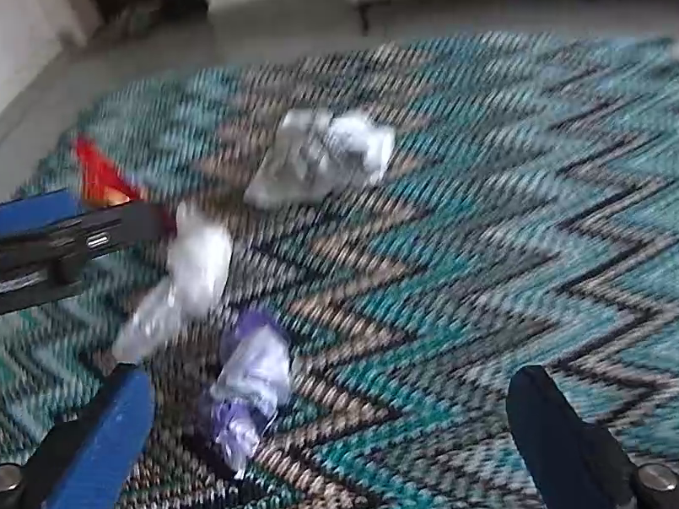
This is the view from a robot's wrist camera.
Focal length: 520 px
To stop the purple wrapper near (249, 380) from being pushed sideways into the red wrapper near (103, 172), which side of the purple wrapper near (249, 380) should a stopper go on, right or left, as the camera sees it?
left
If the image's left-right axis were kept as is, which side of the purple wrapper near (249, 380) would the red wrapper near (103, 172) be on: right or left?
left
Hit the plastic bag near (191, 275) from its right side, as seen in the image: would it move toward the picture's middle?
no
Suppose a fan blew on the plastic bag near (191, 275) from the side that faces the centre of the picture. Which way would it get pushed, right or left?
left
